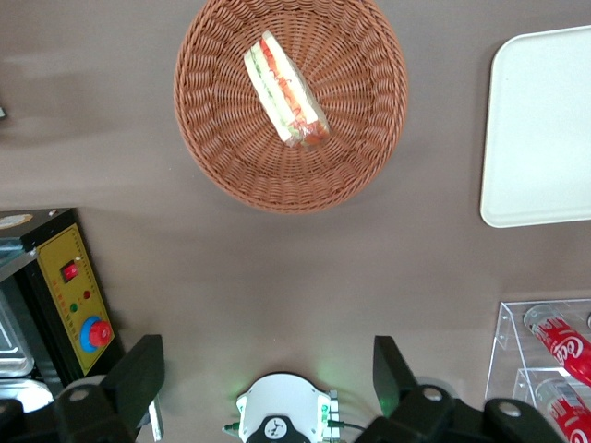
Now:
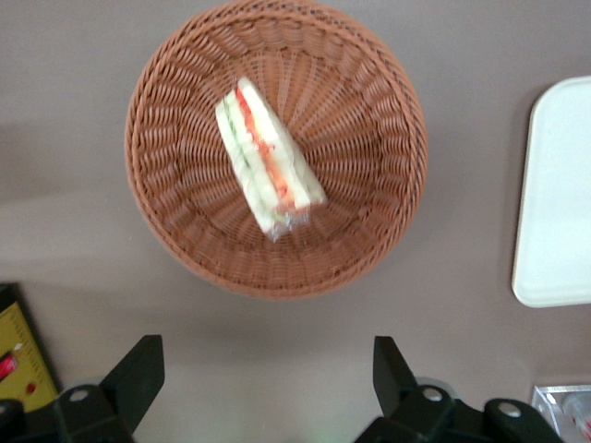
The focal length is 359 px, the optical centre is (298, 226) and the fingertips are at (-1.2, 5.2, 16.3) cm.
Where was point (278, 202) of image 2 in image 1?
[293, 119]
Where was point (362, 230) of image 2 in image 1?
[357, 157]
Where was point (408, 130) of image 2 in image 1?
[393, 72]
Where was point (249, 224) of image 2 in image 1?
[266, 157]
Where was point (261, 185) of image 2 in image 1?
[281, 108]
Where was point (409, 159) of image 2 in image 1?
[394, 96]
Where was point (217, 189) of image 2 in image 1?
[242, 125]
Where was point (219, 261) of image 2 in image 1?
[243, 183]
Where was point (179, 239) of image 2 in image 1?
[212, 163]
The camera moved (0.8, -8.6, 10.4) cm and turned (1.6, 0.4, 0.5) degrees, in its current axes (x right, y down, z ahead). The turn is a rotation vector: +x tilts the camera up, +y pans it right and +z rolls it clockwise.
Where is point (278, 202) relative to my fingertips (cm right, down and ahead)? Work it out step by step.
In image 1: (293, 119)
Lens distortion: small
Without the rotation = (293, 119) rotated by (-1.6, -0.4, -0.5) degrees = (290, 130)
Parallax in y = 130 − 202 = -72 px
Pixels from centre = 130 − 226 = -96 px
Depth = (focal length × move down − pixels from centre × move ahead) / parallax = (359 × (-8.6) − (-96) × 10.4) / (-72) = (-3087.4 − (-998.4)) / (-72) = -2089 / (-72) = 29.0 cm
Right of the camera = (x − centre x) × depth / focal length = (278 − 298) × 29.0 / 359 = -1.6 cm
Down from the camera = (y − centre y) × depth / focal length = (202 − 226) × 29.0 / 359 = -1.9 cm
From the fingertips = (right, down, depth) − fingertips = (-1.6, -1.9, 29.0) − (-1.2, 5.2, 16.3) = (-0.4, -7.1, 12.7) cm
Would closing now pinch that exact spot? no
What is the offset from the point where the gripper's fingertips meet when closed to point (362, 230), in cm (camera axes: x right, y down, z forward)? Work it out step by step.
In image 1: (357, 157)
Lens distortion: small
Without the rotation = (357, 157) rotated by (-1.6, -0.4, -0.5) degrees = (354, 167)
Parallax in y = 167 − 230 = -63 px
Pixels from centre = 167 − 226 = -59 px
Depth = (focal length × move down − pixels from centre × move ahead) / parallax = (359 × (-8.6) − (-59) × 10.4) / (-63) = (-3087.4 − (-613.6)) / (-63) = -2473.8 / (-63) = 39.3 cm
Right of the camera = (x − centre x) × depth / focal length = (362 − 298) × 39.3 / 359 = 7.0 cm
Down from the camera = (y − centre y) × depth / focal length = (230 − 226) × 39.3 / 359 = 0.4 cm
From the fingertips = (right, down, depth) − fingertips = (7.0, 0.4, 39.3) − (-1.2, 5.2, 16.3) = (8.2, -4.8, 23.0) cm
Would closing now pinch that exact spot? no
